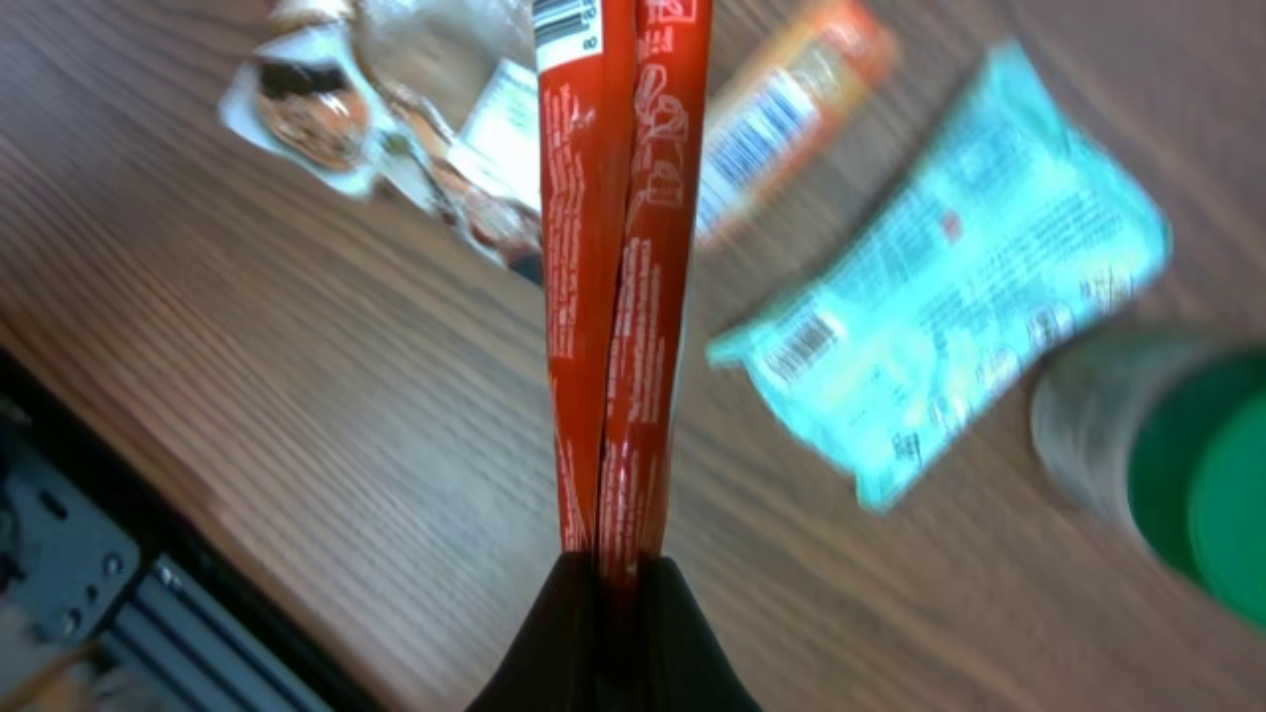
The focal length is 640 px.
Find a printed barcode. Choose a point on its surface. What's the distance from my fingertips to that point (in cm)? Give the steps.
Where the fingertips would meet: pixel (626, 589), depth ~ 9.5 cm
Printed barcode: pixel (815, 335), depth ~ 21.2 cm
Forward = object depth - fingertip depth = 21.2 - 9.5 = 11.7 cm
Right of the fingertips ~ 6.2 cm
Down from the fingertips ~ -4.1 cm
Distance = sqrt(forward**2 + right**2 + down**2) = sqrt(11.7**2 + 6.2**2 + (-4.1)**2) = 13.9 cm
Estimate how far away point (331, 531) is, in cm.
28.2
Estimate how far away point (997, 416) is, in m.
0.223
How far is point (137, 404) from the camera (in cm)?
29.2
